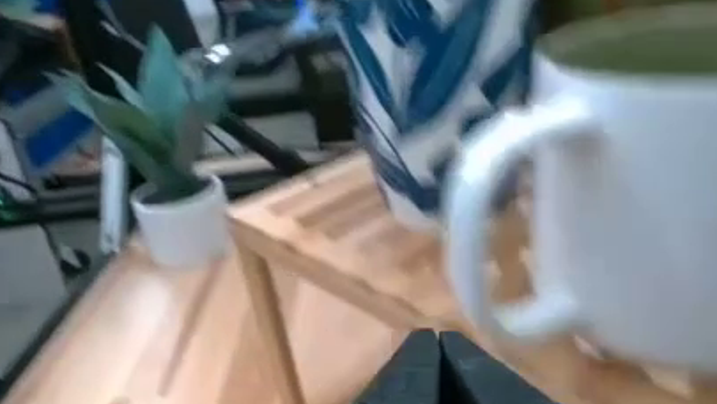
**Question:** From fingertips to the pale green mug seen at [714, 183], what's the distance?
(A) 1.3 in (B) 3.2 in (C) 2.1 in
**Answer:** B

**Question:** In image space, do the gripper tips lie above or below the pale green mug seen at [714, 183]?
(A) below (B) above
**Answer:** A

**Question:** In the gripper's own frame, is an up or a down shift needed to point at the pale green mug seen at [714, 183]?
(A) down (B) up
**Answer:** B

